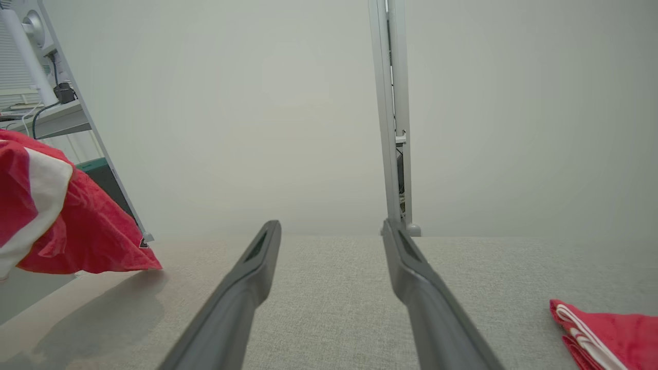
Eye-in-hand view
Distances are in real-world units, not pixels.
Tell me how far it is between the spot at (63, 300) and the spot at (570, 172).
Measured in 3D, the distance from the spot at (63, 300) to the spot at (570, 172) is 103.4 cm.

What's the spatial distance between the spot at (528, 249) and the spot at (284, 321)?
distance from the spot at (528, 249) to the spot at (284, 321) is roughly 34.4 cm

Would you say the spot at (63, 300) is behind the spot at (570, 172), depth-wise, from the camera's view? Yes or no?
no

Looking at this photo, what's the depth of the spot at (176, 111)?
The estimated depth of the spot at (176, 111) from the camera is 77.3 cm.

